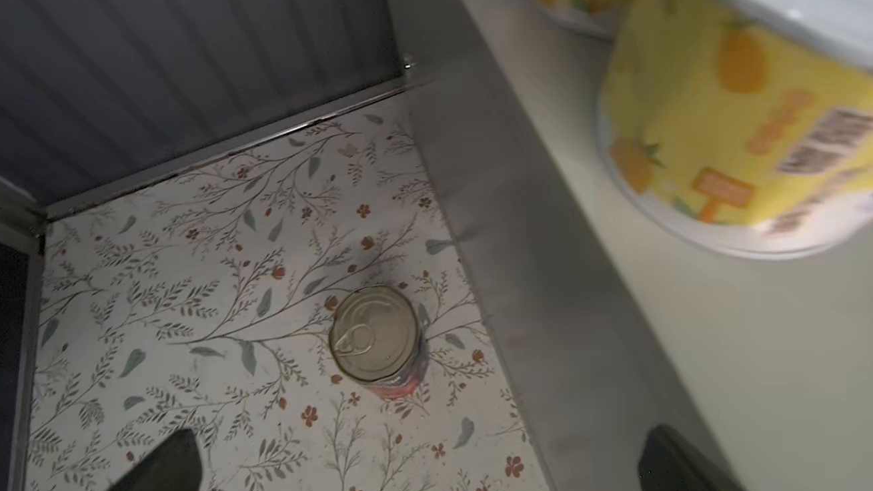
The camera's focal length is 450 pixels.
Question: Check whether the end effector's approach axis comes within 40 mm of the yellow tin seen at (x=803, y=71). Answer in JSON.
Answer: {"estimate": false}

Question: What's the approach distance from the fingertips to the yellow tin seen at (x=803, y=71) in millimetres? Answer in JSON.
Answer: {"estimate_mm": 14}

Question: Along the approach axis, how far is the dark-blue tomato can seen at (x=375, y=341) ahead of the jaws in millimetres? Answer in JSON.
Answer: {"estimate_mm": 214}

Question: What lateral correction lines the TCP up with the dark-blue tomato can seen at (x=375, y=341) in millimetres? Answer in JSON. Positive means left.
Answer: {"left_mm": 33}

